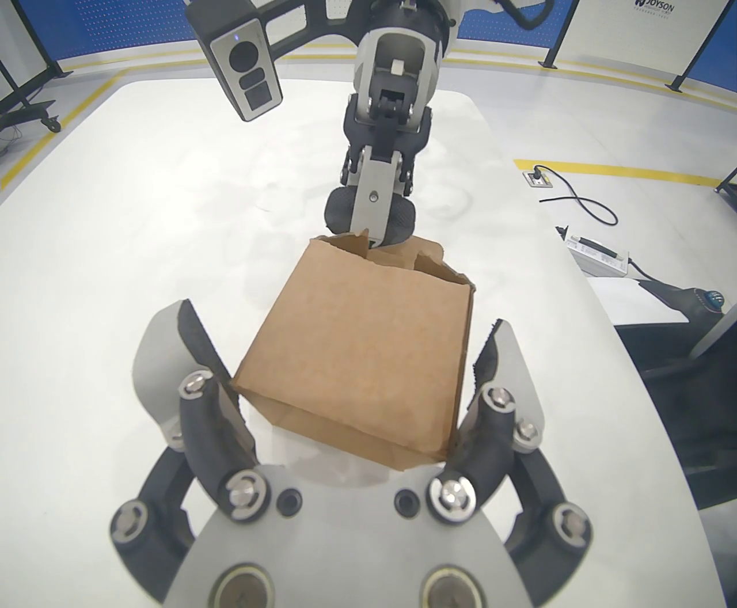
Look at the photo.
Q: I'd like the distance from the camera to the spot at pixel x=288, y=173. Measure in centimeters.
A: 30.1 centimeters
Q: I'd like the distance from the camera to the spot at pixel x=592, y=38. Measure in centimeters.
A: 228.6 centimeters
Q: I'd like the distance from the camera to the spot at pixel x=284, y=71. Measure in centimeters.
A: 201.5 centimeters
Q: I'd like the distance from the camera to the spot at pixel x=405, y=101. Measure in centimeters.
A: 13.5 centimeters
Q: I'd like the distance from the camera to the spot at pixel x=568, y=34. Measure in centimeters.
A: 227.0 centimeters
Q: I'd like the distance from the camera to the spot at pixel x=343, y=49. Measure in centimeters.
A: 223.1 centimeters
